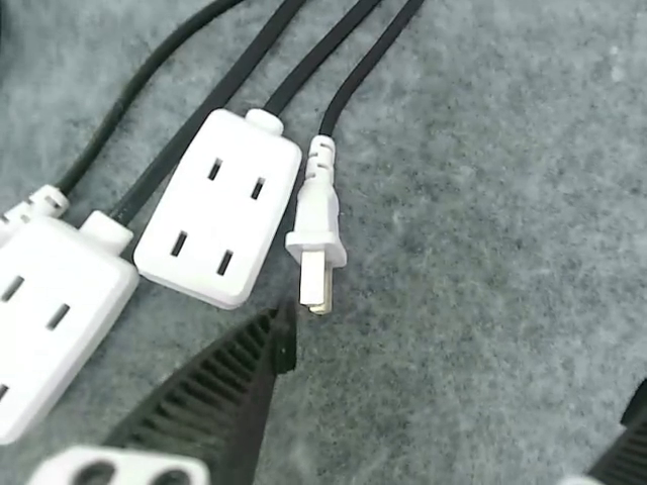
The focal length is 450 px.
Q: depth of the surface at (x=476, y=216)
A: 15.5 cm.
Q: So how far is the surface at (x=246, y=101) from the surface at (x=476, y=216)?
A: 8.5 cm.
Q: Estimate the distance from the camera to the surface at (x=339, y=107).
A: 14.8 cm.
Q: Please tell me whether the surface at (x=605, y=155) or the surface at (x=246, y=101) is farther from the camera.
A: The surface at (x=605, y=155).
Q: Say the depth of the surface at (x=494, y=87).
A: 16.4 cm.
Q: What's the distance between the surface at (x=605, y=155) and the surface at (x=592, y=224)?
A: 2.8 cm.
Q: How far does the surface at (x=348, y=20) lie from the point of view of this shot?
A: 15.2 cm.
